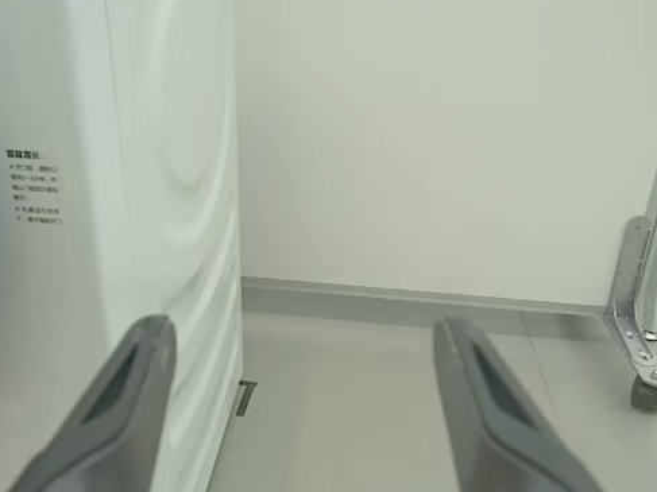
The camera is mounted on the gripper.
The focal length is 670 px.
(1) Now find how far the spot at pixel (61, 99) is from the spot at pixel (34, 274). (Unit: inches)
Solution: I'd say 4.2 inches.
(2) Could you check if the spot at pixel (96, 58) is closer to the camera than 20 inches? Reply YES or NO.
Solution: YES.
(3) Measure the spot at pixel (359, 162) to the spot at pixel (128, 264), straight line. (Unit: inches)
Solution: I'd say 22.4 inches.
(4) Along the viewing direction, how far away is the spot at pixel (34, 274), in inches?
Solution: That's 14.8 inches.
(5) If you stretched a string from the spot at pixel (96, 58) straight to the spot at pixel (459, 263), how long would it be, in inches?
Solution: ~28.8 inches
